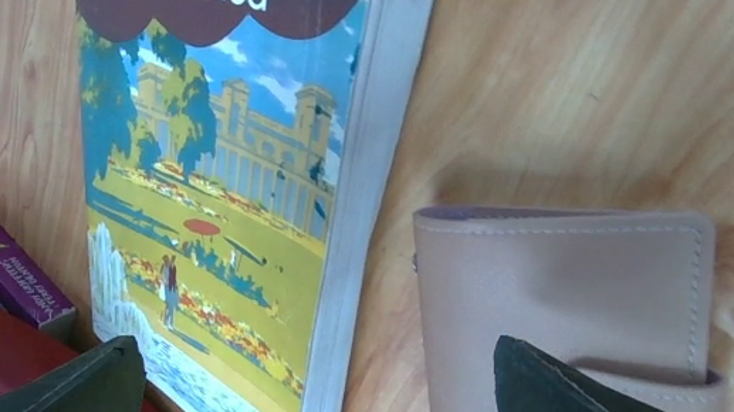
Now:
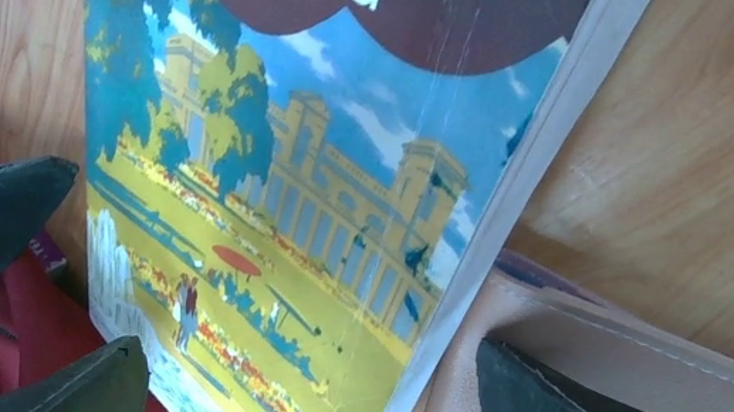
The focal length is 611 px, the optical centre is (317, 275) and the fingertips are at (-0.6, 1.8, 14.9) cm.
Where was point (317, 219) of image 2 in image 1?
[251, 170]
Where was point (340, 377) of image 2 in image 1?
[284, 293]
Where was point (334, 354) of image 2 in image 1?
[278, 275]
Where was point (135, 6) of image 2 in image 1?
[114, 52]
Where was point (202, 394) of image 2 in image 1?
[187, 360]
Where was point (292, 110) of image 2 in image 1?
[225, 94]
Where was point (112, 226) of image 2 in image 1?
[108, 235]
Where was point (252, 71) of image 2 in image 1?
[196, 75]
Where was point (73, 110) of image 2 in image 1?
[71, 170]
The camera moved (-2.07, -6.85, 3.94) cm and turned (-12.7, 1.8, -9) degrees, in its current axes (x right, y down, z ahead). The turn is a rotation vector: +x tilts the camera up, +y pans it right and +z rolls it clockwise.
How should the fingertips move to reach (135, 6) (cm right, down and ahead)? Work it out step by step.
Match in image 1: (114, 52)
Lens distortion: small
Corrected for the turn = (114, 52) rotated by (12.7, -1.8, 9) degrees = (120, -158)
Parallax in y = -158 − 6 = -164 px
Pixels from centre = -158 − 275 = -433 px
Depth = (focal length × move down − pixels from centre × move ahead) / parallax = (611 × (-6.85) − (-433) × 3.94) / (-164) = (-4185.35 − (-1706.02)) / (-164) = -2479.33 / (-164) = 15.1 cm
Right of the camera = (x − centre x) × depth / focal length = (135 − 317) × 15.1 / 611 = -4.5 cm
Down from the camera = (y − centre y) × depth / focal length = (6 − 275) × 15.1 / 611 = -6.6 cm
Offset = (right, down, depth) − fingertips = (-4.5, -6.6, 15.1) − (-0.6, 1.8, 14.9) = (-3.9, -8.4, 0.2) cm
Would closing now pinch that exact spot? no
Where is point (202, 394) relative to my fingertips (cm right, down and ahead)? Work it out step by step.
Match in image 1: (187, 360)
Lens distortion: small
Corrected for the turn = (187, 360) rotated by (12.7, -1.8, 9) degrees = (166, 202)
Parallax in y = 202 − 394 = -192 px
Pixels from centre = 202 − 275 = -73 px
Depth = (focal length × move down − pixels from centre × move ahead) / parallax = (611 × (-6.85) − (-73) × 3.94) / (-192) = (-4185.35 − (-287.62)) / (-192) = -3897.73 / (-192) = 20.3 cm
Right of the camera = (x − centre x) × depth / focal length = (202 − 317) × 20.3 / 611 = -3.8 cm
Down from the camera = (y − centre y) × depth / focal length = (394 − 275) × 20.3 / 611 = 4.0 cm
Offset = (right, down, depth) − fingertips = (-3.8, 4.0, 20.3) − (-0.6, 1.8, 14.9) = (-3.2, 2.2, 5.4) cm
Would closing now pinch that exact spot? no
